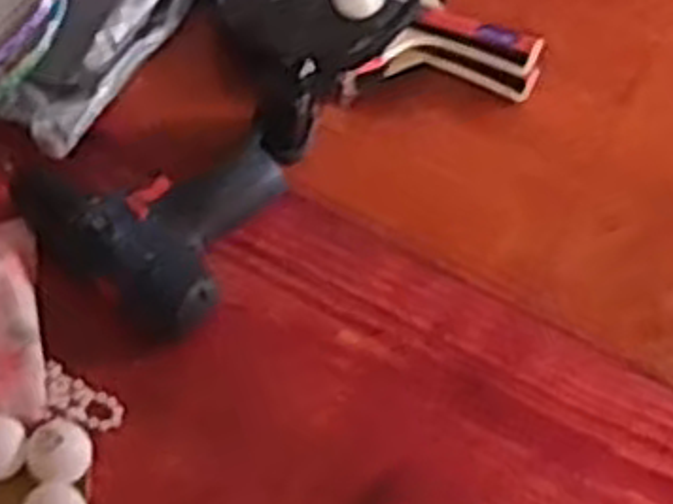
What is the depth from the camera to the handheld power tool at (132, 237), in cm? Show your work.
Opposite edges: (10, 189), (286, 189)
True size across the line of sight ≈ 19.2 cm
Apparent size = 286 - 10 = 276 px
Focal length ≈ 1280 px
Depth = focal length × true size / apparent size = 1280 × 19.2 / 276 = 89.0 cm
